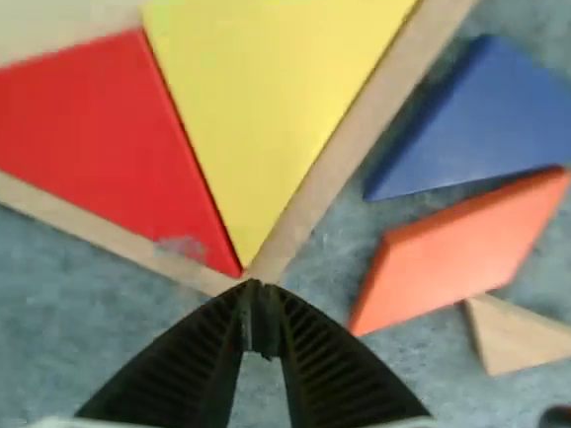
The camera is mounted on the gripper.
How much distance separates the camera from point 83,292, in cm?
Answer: 14.2cm.
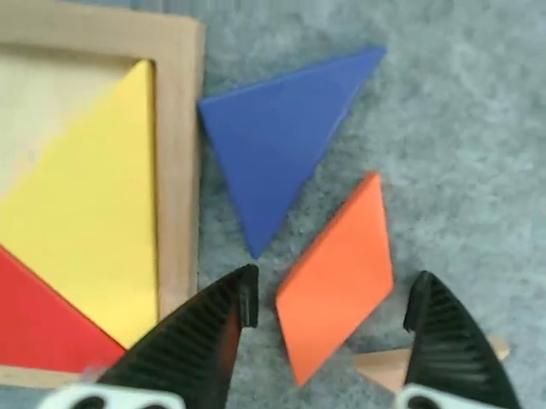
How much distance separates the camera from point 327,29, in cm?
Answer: 9.8cm.
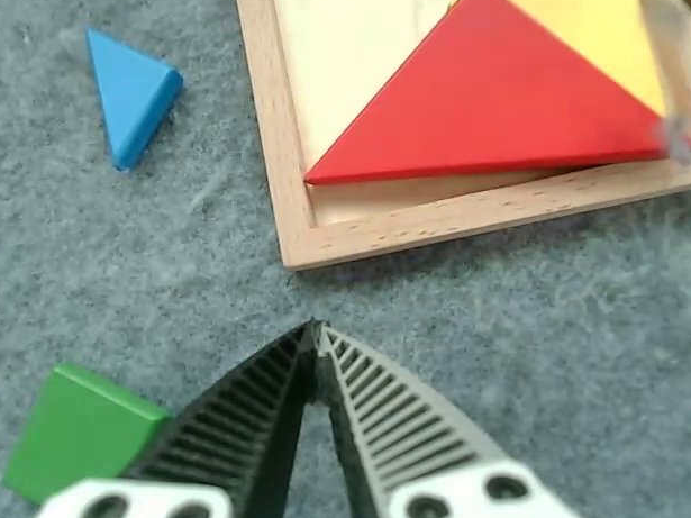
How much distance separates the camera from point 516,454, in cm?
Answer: 12.6cm.
